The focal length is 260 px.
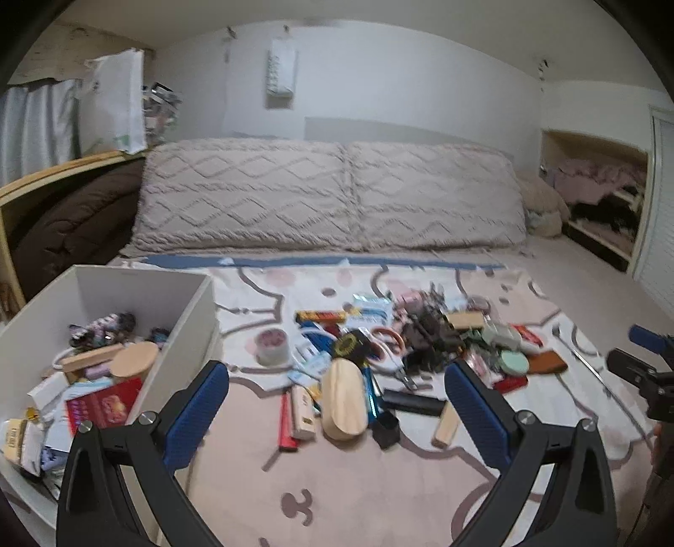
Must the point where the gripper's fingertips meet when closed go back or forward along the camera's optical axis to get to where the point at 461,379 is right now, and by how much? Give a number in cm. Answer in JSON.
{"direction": "back", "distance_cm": 4.0}

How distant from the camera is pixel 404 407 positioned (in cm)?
25.6

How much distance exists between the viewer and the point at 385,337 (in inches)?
13.19

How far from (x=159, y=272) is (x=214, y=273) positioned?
0.197m

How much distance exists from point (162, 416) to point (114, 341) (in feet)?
0.965

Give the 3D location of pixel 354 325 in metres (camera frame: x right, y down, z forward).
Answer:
(0.028, 0.050, 0.355)

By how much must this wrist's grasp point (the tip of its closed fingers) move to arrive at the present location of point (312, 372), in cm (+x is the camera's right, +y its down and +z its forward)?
(-2.4, 5.8, 14.7)

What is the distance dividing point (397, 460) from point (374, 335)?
0.538 ft

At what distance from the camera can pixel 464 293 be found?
0.470m

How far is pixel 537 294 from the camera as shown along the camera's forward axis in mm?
452

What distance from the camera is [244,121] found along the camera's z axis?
962 millimetres

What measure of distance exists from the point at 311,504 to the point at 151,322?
1.001 ft

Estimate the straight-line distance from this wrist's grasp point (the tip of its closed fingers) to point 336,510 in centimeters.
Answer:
15.4

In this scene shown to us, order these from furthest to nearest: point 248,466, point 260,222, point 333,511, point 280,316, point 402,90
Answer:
point 402,90 → point 260,222 → point 280,316 → point 248,466 → point 333,511

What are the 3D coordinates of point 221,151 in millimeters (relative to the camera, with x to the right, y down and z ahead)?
(-331, -406, 632)

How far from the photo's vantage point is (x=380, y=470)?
19.4cm

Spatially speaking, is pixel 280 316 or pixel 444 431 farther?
pixel 280 316

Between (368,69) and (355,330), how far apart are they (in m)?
1.197

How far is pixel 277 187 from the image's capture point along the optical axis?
654 millimetres

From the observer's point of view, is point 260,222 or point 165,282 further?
point 260,222

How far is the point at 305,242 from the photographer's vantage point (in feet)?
2.145

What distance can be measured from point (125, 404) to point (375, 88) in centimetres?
132.3

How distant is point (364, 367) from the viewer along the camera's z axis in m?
0.288

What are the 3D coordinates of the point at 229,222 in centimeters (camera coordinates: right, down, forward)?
(-27.0, -17.3, 61.8)

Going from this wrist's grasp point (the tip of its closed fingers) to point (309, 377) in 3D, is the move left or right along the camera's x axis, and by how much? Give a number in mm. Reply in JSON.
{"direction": "left", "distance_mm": 27}

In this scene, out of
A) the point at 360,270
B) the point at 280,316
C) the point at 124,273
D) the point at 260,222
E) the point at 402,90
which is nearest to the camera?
the point at 124,273

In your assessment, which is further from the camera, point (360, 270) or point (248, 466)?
point (360, 270)
